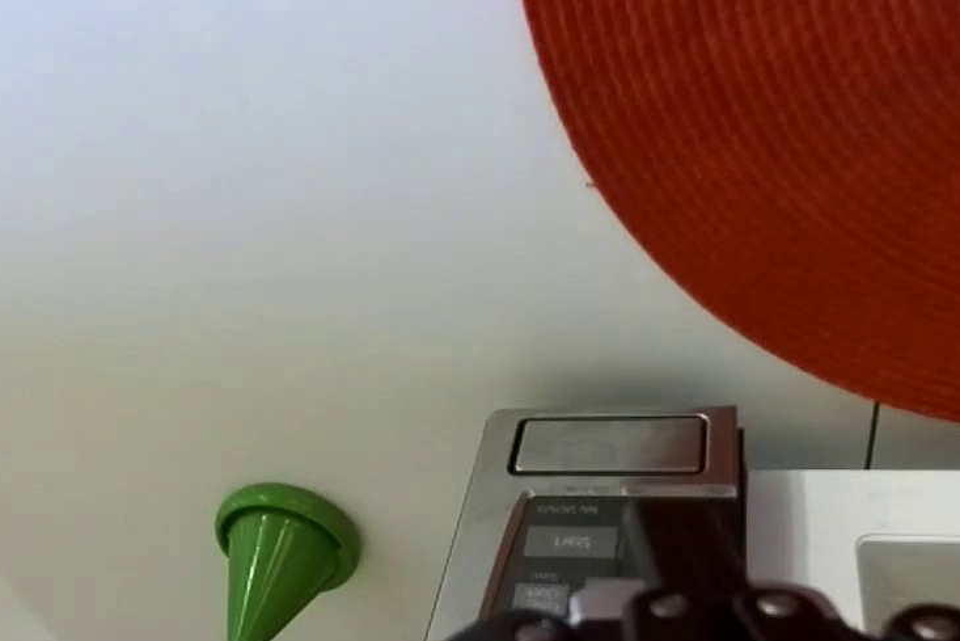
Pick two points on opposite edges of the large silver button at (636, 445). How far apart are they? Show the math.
True size ≈ 6.4 cm
Endpoints: (513, 447), (704, 444)
Size in pixels = √((704 - 513)² + (447 - 444)²) = 191 px
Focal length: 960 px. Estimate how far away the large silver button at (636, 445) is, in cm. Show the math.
Depth = focal length × true size / size in pixels = 960 × 6.4 / 191 = 32.2 cm
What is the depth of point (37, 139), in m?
0.332
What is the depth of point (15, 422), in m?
0.441
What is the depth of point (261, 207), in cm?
33.4
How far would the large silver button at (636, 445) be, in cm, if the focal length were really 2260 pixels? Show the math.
Depth = focal length × true size / size in pixels = 2260 × 6.4 / 191 = 75.7 cm
